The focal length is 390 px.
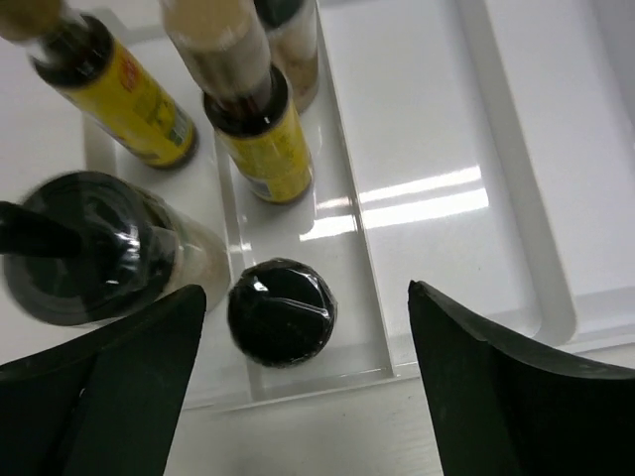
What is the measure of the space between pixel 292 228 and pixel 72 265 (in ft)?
0.451

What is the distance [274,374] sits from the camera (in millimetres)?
245

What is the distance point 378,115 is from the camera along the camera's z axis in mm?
270

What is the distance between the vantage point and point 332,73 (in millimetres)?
267

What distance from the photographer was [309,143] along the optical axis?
0.887ft

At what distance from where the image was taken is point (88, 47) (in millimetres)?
163

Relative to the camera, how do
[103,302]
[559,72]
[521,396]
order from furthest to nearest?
[559,72] → [103,302] → [521,396]

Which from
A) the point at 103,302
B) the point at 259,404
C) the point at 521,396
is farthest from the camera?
the point at 259,404

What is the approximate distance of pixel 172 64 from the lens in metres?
0.284

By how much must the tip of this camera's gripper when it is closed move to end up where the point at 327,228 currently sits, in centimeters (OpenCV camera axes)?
(1.1, -2.7, 11.0)

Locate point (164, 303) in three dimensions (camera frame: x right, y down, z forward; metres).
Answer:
(-0.048, 0.020, 0.121)

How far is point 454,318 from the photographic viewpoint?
0.103 m

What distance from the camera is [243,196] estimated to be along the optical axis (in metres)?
0.265

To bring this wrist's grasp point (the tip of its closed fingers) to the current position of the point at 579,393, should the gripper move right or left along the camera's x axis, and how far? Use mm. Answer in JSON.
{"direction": "right", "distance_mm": 40}

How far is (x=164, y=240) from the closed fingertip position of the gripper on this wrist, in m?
0.063

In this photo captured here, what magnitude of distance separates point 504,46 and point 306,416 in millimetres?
287

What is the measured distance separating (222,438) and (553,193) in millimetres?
264

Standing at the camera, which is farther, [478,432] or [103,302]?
[103,302]

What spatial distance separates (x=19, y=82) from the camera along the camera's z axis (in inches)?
11.40

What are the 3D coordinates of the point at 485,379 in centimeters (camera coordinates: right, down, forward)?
(3.4, 2.9, 8.0)

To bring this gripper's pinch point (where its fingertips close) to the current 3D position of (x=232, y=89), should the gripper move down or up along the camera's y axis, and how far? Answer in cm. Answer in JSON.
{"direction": "up", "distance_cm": 7.2}

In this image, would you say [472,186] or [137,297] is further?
[472,186]

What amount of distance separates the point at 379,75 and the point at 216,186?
0.138 metres

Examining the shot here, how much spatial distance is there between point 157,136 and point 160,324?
0.497 ft

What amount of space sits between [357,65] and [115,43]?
0.527 ft

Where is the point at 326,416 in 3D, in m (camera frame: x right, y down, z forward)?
(0.005, 0.108, 0.241)

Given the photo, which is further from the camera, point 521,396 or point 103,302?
point 103,302
